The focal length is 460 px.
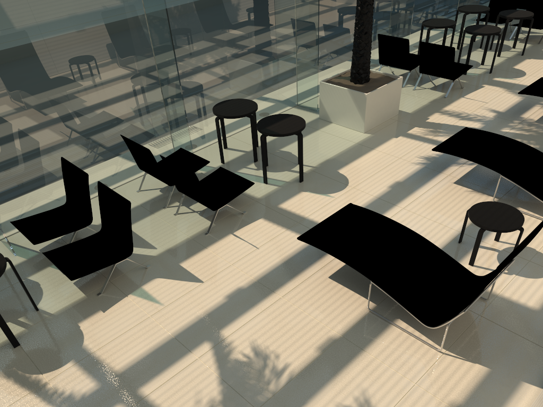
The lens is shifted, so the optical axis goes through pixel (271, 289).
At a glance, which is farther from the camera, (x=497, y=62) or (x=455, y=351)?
(x=497, y=62)

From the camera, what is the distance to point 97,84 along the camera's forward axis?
6.01 m

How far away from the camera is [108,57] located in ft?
19.5

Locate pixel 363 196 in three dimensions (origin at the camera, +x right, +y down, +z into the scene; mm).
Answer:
(1257, -1266, 6315)

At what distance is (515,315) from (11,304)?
209 inches

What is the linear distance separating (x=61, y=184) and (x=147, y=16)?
8.14 feet

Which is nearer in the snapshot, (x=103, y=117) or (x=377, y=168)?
(x=103, y=117)

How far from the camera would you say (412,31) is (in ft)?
33.8

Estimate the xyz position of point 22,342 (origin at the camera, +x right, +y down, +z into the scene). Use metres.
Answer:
(-2.53, 0.53, 4.68)

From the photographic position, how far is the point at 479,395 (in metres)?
3.92

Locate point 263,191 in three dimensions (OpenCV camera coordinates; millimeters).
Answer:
(-109, -1402, 6578)

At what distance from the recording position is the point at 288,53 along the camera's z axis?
26.5ft

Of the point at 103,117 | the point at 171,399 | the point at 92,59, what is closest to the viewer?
the point at 171,399

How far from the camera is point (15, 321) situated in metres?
4.91

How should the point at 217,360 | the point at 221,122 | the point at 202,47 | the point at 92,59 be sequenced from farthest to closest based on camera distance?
the point at 221,122 > the point at 202,47 > the point at 92,59 > the point at 217,360

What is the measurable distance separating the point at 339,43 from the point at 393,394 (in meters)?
7.43

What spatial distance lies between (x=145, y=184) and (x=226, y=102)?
1.77 meters

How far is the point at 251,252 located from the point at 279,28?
4454mm

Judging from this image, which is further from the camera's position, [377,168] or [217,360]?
[377,168]

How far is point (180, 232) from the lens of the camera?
5945 millimetres

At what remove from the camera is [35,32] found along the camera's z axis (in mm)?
5261

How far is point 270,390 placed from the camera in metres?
4.08

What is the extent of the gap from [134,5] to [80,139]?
1.83 m
